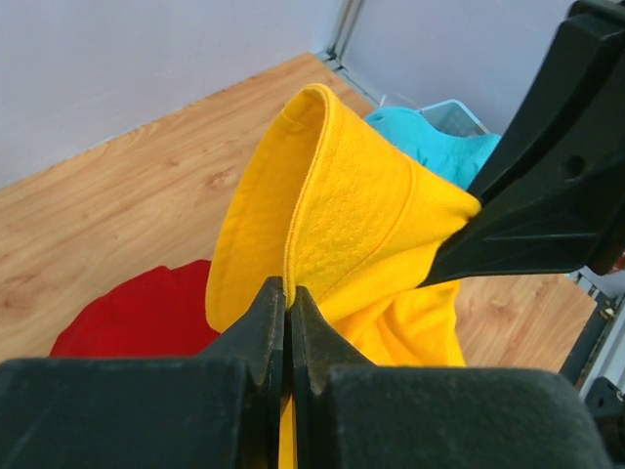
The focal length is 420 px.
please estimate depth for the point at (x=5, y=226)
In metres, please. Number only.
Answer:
0.517
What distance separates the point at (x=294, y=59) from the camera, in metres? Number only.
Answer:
0.839
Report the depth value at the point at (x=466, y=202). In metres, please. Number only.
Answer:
0.180
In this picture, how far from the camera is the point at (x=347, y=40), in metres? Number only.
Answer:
0.892
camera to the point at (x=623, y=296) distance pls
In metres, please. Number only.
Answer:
0.768
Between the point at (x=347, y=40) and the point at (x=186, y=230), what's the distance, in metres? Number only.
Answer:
0.563
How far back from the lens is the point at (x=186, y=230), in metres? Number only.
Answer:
0.586
